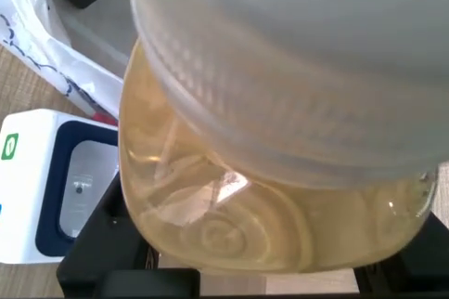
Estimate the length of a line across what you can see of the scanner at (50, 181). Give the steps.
Real size ≈ 9.4 cm
Edge pixels: (29, 263), (68, 115)
Size in pixels = √((68 - 29)² + (263 - 115)²) = 153 px
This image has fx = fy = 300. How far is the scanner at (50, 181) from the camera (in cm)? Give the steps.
Depth = focal length · real size / size in pixels = 300 · 9.4 / 153 = 18.4 cm
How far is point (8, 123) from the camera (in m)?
0.212
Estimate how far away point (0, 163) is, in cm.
20.4
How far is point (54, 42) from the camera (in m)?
0.197
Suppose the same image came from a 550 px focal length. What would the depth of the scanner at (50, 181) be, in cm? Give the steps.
Depth = focal length · real size / size in pixels = 550 · 9.4 / 153 = 33.8 cm
